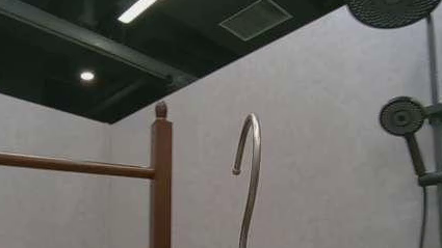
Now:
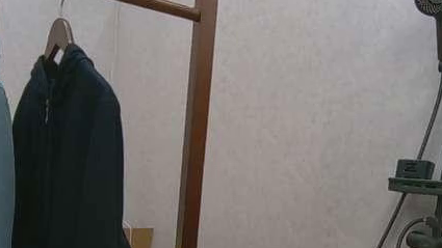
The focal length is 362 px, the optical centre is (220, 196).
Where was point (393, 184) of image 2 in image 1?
out of view
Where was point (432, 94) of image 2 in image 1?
[417, 209]
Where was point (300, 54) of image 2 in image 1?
[280, 172]
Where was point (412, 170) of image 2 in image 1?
out of view
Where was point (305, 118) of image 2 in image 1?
[293, 235]
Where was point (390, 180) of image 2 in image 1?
out of view
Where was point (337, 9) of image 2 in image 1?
[310, 130]
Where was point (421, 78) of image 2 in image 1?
[403, 192]
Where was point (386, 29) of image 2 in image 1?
[359, 146]
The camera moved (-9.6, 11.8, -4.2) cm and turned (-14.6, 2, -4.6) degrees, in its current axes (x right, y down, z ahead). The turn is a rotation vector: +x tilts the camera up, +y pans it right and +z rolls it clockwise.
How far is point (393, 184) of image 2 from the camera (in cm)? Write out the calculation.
In image 1: out of view, so can't triangulate
Depth by eye ≈ 103.1 cm
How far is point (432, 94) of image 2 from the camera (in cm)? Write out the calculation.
In image 1: (417, 209)
Lens distortion: small
With the camera's turn undone = (417, 209) rotated by (14.6, -2, 4.6) degrees = (406, 132)
Disparity in y = 132 − 94 = 38 px
Pixels from centre = 132 − 196 = -64 px
Depth = (focal length × move down − pixels from centre × move ahead) / disparity = (362 × 11.8 − (-64) × (-4.2)) / 38 = (4271.6 − 268.8) / 38 = 4002.8 / 38 = 105.3 cm
